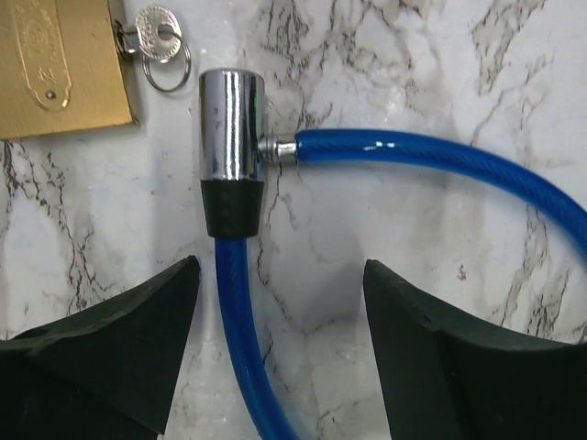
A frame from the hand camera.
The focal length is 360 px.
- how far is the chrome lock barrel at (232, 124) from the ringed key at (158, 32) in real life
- 5.0 cm
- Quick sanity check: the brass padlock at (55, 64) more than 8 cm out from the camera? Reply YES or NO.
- YES
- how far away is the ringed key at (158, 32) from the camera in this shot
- 13.7 cm
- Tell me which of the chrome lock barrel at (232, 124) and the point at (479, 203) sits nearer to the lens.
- the chrome lock barrel at (232, 124)
